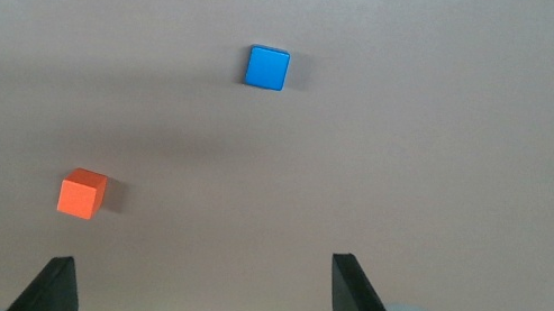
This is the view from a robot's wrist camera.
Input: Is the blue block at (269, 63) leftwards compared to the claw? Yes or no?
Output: no
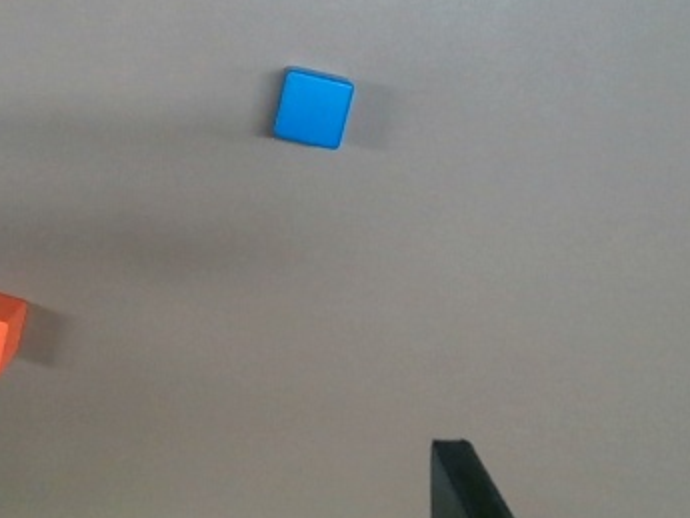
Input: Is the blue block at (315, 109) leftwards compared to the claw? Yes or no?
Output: no
